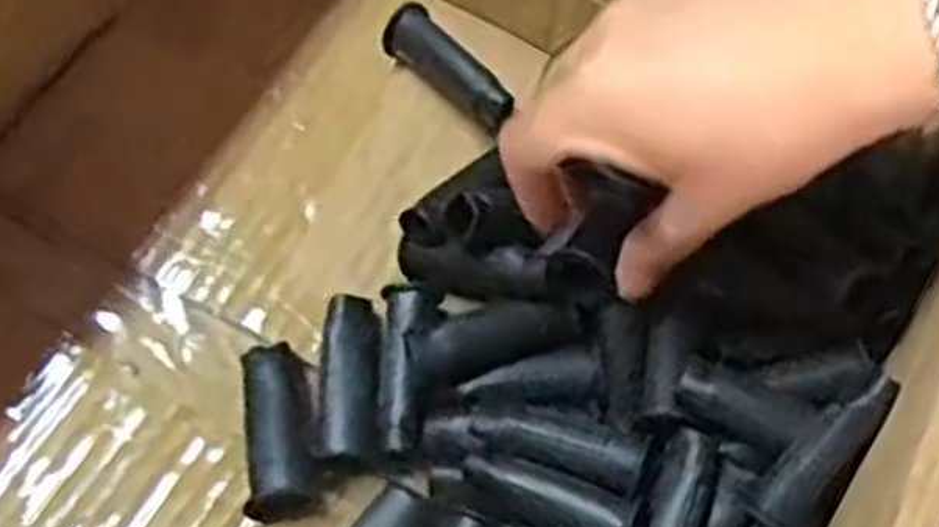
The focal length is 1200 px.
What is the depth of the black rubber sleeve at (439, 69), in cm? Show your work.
Opposite edges: (389, 18), (510, 114)
Real size ≈ 6.0 cm
Size in pixels = √((510 - 389)² + (114 - 18)²) = 154 px
Distance from the camera = focal length × real size / size in pixels = 1200 × 6.0 / 154 = 46.8 cm
